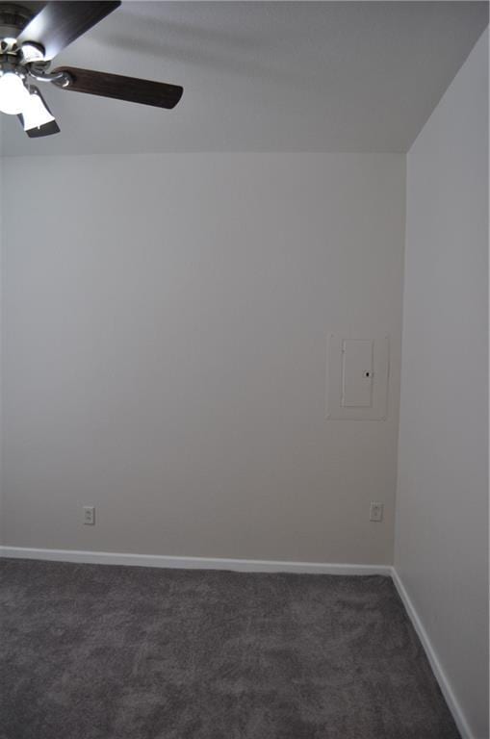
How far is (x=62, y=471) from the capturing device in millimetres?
2811

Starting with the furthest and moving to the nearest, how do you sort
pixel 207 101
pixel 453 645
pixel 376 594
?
1. pixel 376 594
2. pixel 207 101
3. pixel 453 645

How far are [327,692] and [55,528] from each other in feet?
6.20

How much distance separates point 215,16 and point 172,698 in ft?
8.19

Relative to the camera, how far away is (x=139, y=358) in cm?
273

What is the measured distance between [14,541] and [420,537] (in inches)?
96.8

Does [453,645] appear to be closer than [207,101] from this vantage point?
Yes

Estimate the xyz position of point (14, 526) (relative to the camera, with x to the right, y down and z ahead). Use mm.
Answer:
(-1480, 1013, 2865)

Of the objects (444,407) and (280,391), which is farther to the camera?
(280,391)

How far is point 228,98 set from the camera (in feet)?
6.62

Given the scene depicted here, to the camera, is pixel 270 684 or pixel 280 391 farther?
pixel 280 391

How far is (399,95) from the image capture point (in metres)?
1.96

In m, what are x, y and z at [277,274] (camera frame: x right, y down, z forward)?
(0.19, -0.56, 2.64)

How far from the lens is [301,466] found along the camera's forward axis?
106 inches

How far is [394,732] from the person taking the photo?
5.23 ft

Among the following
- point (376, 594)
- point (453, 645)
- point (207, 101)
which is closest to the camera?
point (453, 645)

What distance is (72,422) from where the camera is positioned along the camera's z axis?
279cm

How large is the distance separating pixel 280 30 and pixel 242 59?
0.21 meters

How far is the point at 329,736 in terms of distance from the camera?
1.58 m

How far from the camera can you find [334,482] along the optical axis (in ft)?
8.77

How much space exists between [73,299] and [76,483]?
1.15 m

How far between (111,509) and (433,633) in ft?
6.18

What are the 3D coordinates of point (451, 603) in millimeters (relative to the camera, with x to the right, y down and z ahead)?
(813, 925, 1758)
